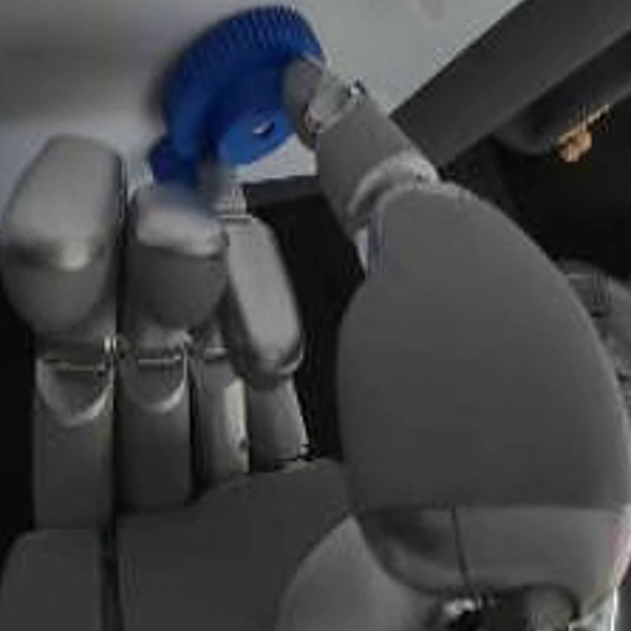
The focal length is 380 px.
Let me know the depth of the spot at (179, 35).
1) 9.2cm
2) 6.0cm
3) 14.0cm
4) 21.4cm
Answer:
1) 9.2cm
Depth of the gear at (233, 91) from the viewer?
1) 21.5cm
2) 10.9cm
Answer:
2) 10.9cm
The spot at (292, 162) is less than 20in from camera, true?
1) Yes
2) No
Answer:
1) Yes
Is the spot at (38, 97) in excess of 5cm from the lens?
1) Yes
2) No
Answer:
1) Yes
